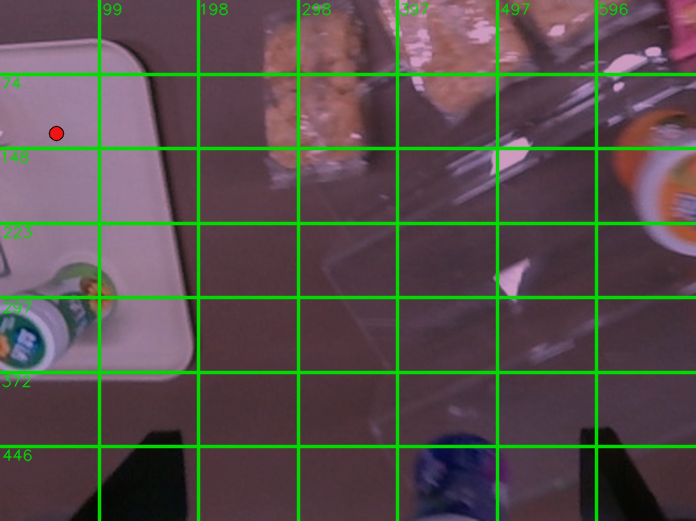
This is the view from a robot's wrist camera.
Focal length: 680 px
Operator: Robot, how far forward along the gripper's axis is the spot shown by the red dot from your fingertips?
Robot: 35.0 cm
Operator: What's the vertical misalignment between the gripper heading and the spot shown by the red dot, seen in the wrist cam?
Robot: 6.1 cm up
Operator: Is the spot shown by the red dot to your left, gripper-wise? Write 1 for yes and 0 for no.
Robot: 1
